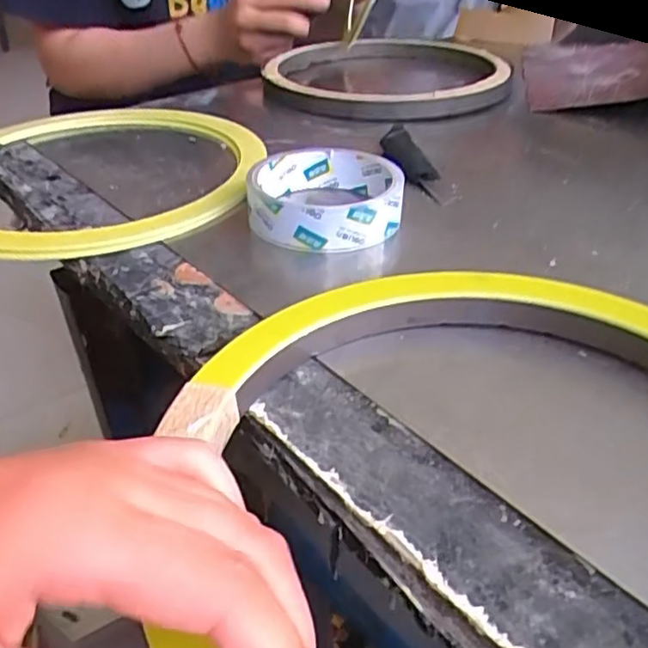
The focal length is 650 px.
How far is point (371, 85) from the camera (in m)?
0.579
